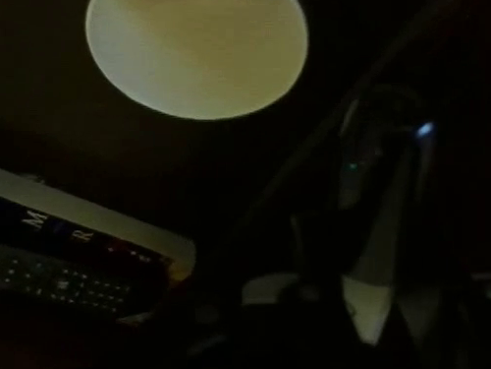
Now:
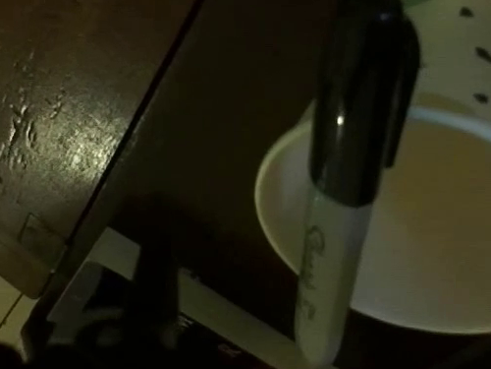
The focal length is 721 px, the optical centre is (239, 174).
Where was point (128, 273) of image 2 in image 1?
out of view
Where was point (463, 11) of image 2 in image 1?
out of view
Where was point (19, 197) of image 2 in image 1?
out of view
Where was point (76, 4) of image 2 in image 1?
out of view
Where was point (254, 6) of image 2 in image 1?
out of view
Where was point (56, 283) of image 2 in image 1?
out of view
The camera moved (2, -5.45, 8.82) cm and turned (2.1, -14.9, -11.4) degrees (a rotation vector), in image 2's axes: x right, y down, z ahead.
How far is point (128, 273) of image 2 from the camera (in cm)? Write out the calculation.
Match in image 1: out of view, so can't triangulate
Depth: about 42.6 cm
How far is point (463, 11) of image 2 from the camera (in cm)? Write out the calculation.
Match in image 1: out of view, so can't triangulate
Depth: about 21.2 cm
